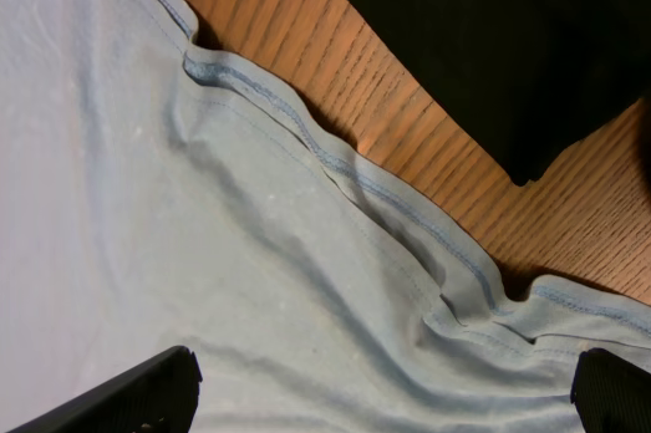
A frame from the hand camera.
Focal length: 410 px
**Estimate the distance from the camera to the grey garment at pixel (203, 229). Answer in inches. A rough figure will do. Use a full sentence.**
From where the picture was taken, the grey garment at pixel (203, 229) is about 9 inches away.

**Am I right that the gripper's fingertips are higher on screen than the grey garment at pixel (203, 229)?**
No.

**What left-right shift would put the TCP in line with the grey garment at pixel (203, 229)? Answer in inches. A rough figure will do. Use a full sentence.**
The side offset from the fingertips to the grey garment at pixel (203, 229) works out to 4 inches to the left.

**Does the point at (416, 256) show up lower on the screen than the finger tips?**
No.

